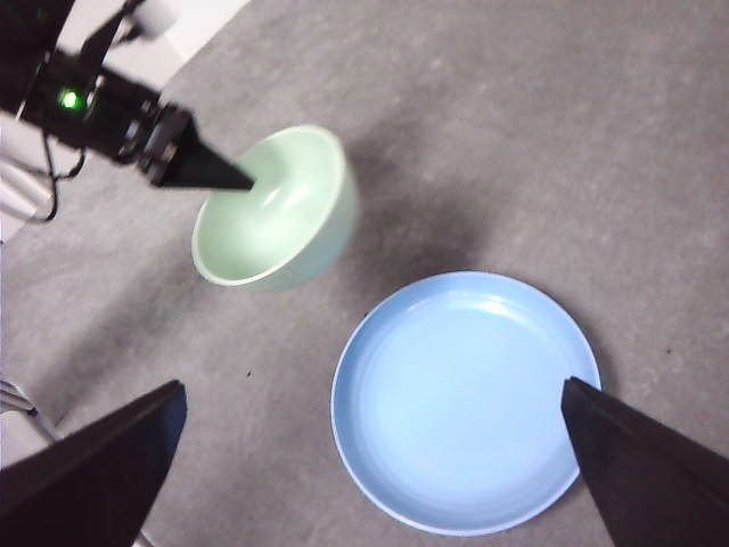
Tell me whether the jaws would still fall short of the bowl at (x=275, y=207) once pushed 0.5 m along their axis.
A) Yes
B) No
Answer: B
Tell me whether the jaws would still fall short of the blue plate at (x=466, y=399) once pushed 0.53 m along their axis.
A) No
B) Yes
Answer: A
Horizontally speaking, is the blue plate at (x=466, y=399) right of the tool tip?
A) Yes
B) No
Answer: A
Looking at this frame, should the TCP go left to align with the bowl at (x=275, y=207)?
A) No
B) Yes
Answer: B
In the wrist-mounted camera's picture, how far above or below the tool's aim does the blue plate at (x=466, y=399) appear?
A) down 0.16 m
B) up 0.16 m
Answer: A
